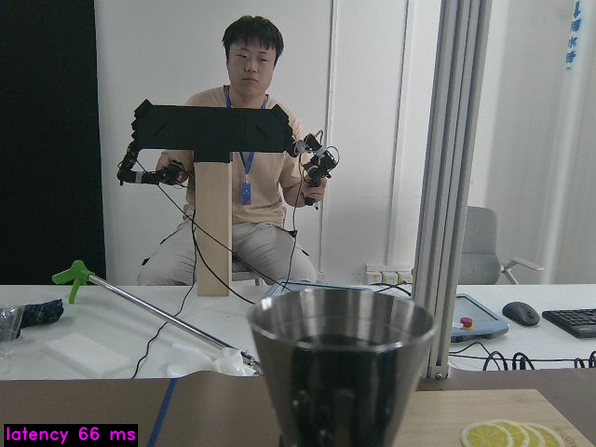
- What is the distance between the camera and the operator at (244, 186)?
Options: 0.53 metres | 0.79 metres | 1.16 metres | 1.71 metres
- 1.71 metres
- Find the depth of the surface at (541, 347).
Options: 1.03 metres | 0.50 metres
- 1.03 metres
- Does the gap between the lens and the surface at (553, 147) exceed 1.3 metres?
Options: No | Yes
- Yes
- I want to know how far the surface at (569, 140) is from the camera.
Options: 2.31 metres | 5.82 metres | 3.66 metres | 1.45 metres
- 2.31 metres
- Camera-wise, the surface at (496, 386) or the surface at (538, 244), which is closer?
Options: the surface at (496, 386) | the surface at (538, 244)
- the surface at (496, 386)
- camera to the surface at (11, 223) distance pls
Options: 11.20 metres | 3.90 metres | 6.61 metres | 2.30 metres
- 2.30 metres
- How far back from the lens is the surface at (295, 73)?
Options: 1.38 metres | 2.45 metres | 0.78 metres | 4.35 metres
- 2.45 metres
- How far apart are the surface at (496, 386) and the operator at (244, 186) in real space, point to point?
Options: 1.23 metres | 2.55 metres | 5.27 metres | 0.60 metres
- 1.23 metres
